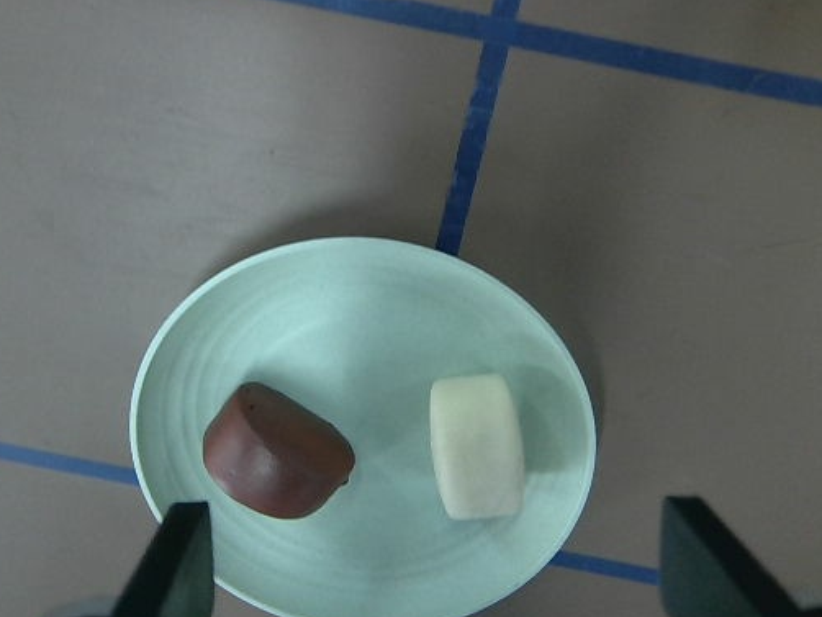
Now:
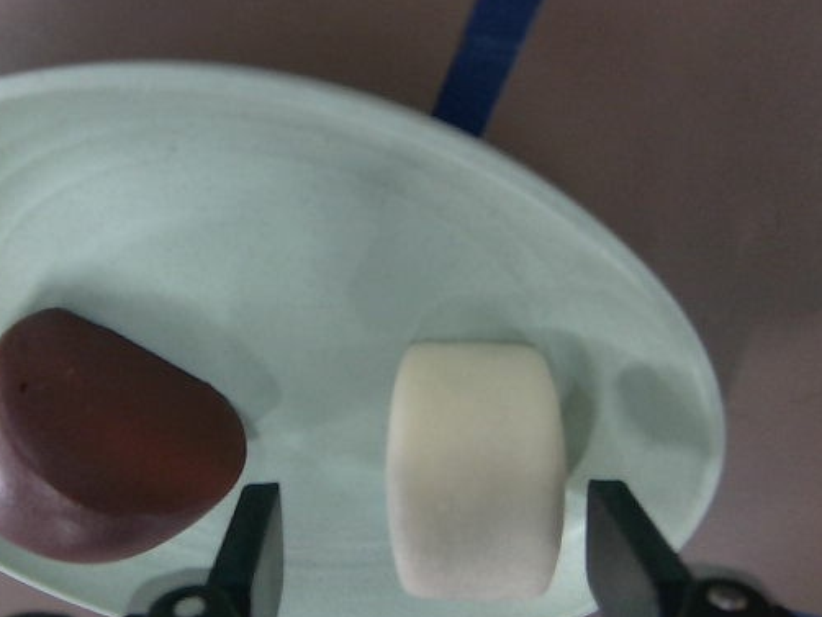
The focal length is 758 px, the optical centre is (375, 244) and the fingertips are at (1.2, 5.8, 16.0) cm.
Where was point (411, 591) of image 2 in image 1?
[453, 516]
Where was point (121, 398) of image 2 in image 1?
[295, 418]
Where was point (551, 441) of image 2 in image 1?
[512, 421]
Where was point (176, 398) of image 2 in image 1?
[318, 424]
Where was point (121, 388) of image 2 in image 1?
[294, 414]
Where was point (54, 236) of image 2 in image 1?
[260, 340]
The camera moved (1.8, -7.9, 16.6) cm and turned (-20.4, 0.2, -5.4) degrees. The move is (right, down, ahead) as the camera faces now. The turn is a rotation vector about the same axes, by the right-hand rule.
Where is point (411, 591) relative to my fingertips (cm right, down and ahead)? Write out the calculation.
In image 1: (453, 516)
Lens distortion: small
Corrected for the turn = (453, 516) rotated by (20.4, -0.2, 5.4) degrees = (434, 241)
Shift in y = 241 − 591 = -350 px
Pixels from centre = 241 − 244 = -3 px
Depth = (focal length × move down − pixels from centre × move ahead) / shift = (758 × (-7.9) − (-3) × 16.6) / (-350) = (-5988.2 − (-49.8)) / (-350) = -5938.4 / (-350) = 17.0 cm
Right of the camera = (x − centre x) × depth / focal length = (411 − 375) × 17.0 / 758 = 0.8 cm
Down from the camera = (y − centre y) × depth / focal length = (591 − 244) × 17.0 / 758 = 7.8 cm
Offset = (right, down, depth) − fingertips = (0.8, 7.8, 17.0) − (1.2, 5.8, 16.0) = (-0.4, 2.0, 1.0) cm
Is that point where the fingertips would close? no
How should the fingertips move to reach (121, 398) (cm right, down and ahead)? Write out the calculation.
In image 1: (295, 418)
Lens distortion: small
Corrected for the turn = (295, 418) rotated by (20.4, -0.2, 5.4) degrees = (290, 137)
Shift in y = 137 − 398 = -261 px
Pixels from centre = 137 − 244 = -107 px
Depth = (focal length × move down − pixels from centre × move ahead) / shift = (758 × (-7.9) − (-107) × 16.6) / (-261) = (-5988.2 − (-1776.2)) / (-261) = -4212 / (-261) = 16.1 cm
Right of the camera = (x − centre x) × depth / focal length = (121 − 375) × 16.1 / 758 = -5.4 cm
Down from the camera = (y − centre y) × depth / focal length = (398 − 244) × 16.1 / 758 = 3.3 cm
Offset = (right, down, depth) − fingertips = (-5.4, 3.3, 16.1) − (1.2, 5.8, 16.0) = (-6.6, -2.5, 0.1) cm
Is that point where the fingertips would close? no
